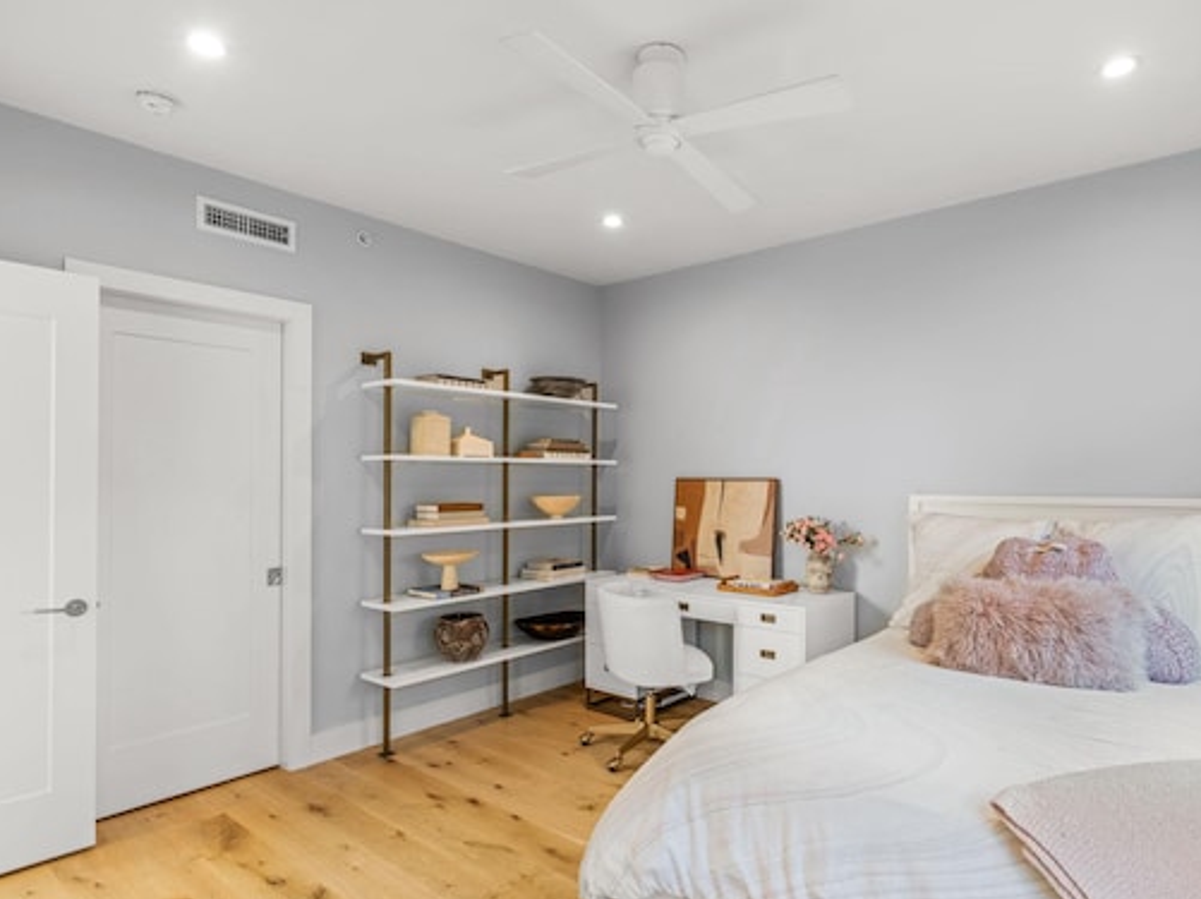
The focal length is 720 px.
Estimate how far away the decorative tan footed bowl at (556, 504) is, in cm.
427.7
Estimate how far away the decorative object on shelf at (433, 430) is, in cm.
361.3
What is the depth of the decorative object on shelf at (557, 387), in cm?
421.3
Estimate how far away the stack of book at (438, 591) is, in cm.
371.3
